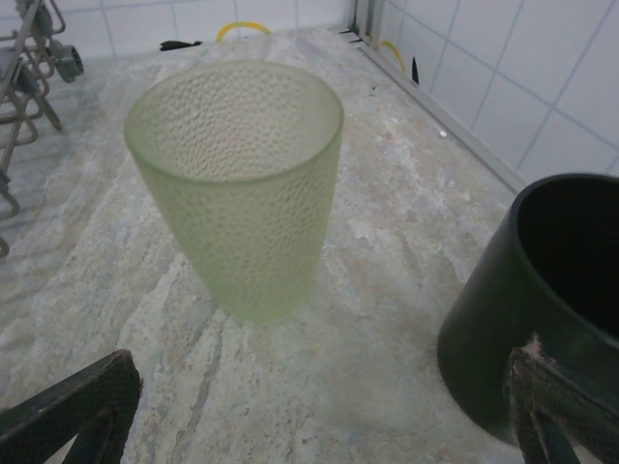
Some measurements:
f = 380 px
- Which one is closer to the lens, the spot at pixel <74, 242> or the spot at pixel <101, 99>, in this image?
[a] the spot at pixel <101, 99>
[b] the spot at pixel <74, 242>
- [b]
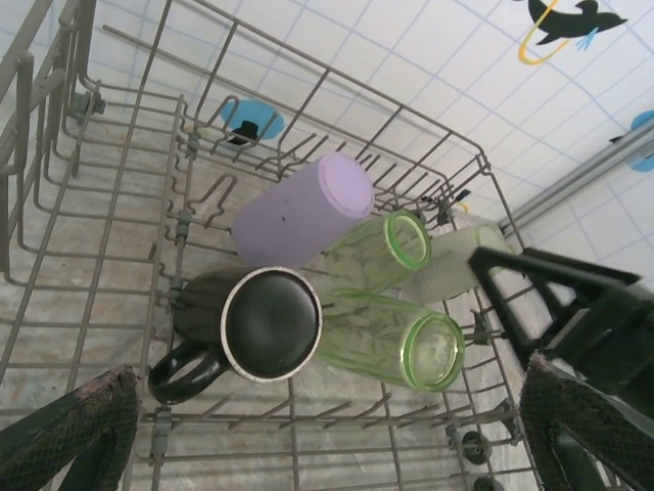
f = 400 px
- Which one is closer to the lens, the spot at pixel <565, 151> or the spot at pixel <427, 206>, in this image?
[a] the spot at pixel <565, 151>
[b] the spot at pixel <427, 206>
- [b]
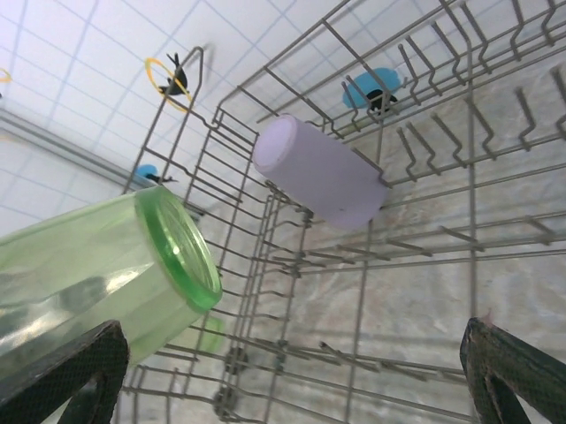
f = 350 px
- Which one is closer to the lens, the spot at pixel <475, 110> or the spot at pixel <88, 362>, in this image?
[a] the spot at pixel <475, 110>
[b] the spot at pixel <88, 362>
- [b]
